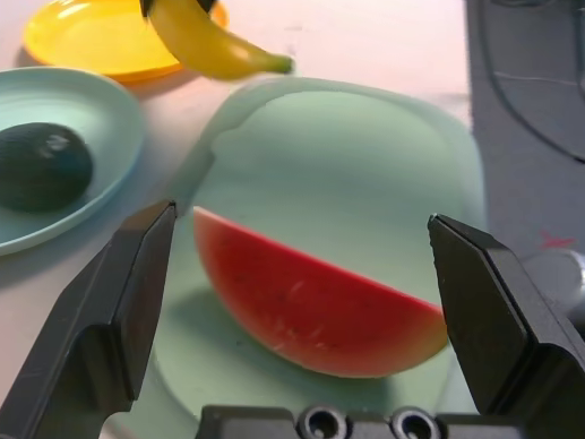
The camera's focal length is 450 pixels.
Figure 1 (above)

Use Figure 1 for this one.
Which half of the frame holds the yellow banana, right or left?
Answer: left
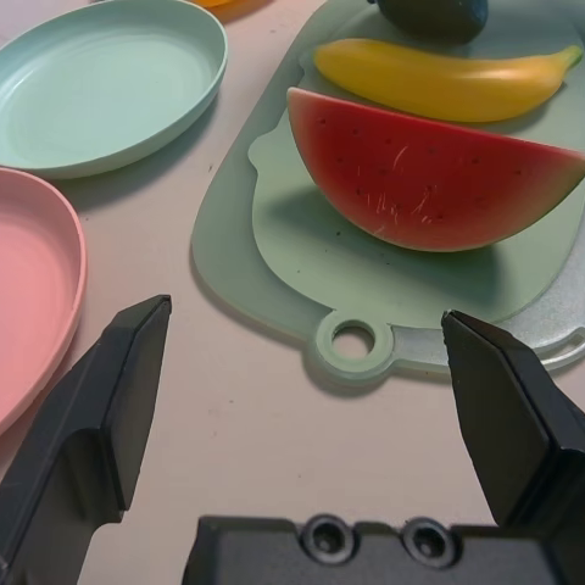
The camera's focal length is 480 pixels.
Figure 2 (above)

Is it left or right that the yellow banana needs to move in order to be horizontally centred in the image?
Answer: left
